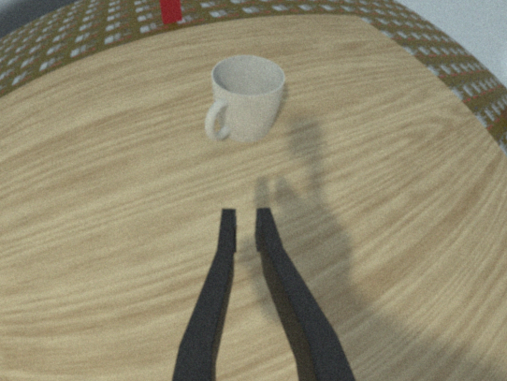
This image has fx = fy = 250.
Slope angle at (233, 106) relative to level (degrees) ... 88
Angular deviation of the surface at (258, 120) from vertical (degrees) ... 4
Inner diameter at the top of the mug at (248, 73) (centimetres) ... 7.5
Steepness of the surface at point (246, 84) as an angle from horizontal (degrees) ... 85
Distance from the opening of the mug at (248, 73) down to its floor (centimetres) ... 7.4
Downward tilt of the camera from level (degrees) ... 61
